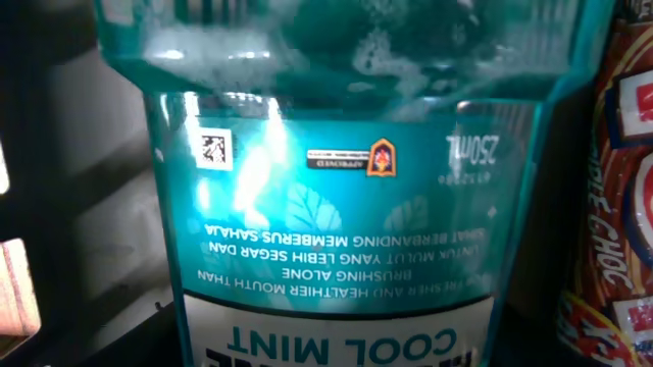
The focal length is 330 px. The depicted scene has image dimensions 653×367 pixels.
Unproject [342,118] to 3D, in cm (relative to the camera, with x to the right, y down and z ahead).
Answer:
(0.2, -1.0, 4.8)

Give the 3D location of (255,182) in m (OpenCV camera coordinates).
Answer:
(-0.011, 0.000, 0.051)

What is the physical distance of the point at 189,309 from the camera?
0.061 meters

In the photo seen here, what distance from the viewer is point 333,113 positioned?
0.158 feet

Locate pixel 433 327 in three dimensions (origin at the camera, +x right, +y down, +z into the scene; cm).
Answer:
(1.8, 2.5, 5.7)

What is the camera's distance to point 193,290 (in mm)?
59

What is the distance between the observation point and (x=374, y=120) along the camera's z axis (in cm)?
4.8

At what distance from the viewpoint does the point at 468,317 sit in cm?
6.0

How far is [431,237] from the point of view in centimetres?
5.3

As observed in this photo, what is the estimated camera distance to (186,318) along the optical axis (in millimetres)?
62

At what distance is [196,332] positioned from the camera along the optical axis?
0.061 metres

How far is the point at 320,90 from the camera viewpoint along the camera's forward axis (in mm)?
48
